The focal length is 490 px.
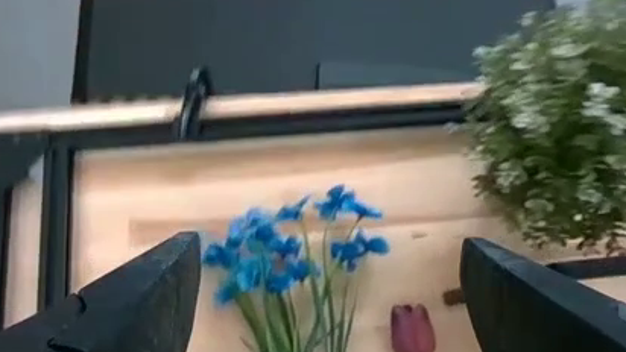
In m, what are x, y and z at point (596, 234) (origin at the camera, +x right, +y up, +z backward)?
(0.182, -0.038, -0.321)

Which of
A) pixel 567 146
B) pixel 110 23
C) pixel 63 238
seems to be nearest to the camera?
pixel 567 146

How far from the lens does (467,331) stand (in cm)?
43.9

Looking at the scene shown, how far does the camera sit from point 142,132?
44.8 cm

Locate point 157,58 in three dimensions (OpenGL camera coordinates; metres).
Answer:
(-0.418, 0.316, -1.299)

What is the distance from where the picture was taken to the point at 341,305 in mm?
435

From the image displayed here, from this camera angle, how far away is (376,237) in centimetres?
43.8

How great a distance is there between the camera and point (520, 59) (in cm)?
33.4

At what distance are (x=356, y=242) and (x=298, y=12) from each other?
108.0 cm

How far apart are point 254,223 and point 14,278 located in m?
0.205

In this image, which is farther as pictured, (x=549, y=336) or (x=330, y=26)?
(x=330, y=26)

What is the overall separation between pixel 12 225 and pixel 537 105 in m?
0.422

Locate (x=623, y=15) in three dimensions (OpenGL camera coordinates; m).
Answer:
(0.191, 0.099, -0.308)

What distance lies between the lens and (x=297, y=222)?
452 mm

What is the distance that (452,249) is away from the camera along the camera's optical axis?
46.1cm

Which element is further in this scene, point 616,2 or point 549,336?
point 616,2

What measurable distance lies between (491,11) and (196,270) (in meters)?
1.538

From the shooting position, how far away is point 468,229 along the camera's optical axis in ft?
1.534

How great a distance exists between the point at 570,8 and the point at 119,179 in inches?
15.20

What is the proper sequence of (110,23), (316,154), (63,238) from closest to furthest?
(63,238), (316,154), (110,23)

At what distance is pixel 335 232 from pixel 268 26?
102.8 centimetres

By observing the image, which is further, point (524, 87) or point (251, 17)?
point (251, 17)

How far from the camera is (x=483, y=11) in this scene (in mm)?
1449
